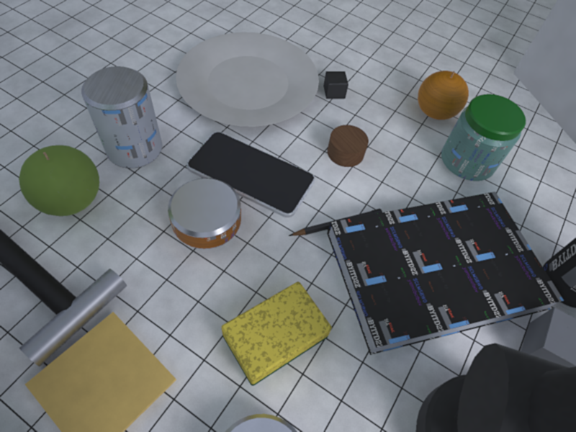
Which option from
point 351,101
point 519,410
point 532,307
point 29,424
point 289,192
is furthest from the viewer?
point 351,101

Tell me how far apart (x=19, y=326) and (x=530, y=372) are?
1.550 ft

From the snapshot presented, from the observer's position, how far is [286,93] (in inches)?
26.54

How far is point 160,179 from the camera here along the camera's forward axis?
57.4 cm

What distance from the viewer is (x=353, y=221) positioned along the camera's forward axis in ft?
1.727

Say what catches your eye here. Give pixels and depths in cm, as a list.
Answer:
- sponge (275, 332): 44.3 cm
- cylinder (347, 145): 59.1 cm
- plate (247, 79): 68.7 cm
- tile (101, 381): 42.8 cm

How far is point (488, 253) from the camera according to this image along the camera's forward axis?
0.515 metres

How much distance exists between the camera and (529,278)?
1.642 ft

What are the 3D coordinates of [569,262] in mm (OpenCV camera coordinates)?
(308, 51, 479)

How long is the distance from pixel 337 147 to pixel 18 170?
0.415 metres

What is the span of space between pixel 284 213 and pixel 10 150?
0.375m

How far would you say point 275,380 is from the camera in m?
0.446

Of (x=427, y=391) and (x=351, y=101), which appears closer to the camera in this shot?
(x=427, y=391)

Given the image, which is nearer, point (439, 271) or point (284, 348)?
point (284, 348)

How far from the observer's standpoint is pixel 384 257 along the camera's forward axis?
502 millimetres

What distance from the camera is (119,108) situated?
0.492m

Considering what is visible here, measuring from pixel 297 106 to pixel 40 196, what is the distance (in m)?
0.358

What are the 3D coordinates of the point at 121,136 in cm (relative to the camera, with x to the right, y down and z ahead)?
(-20.0, -9.5, 52.6)
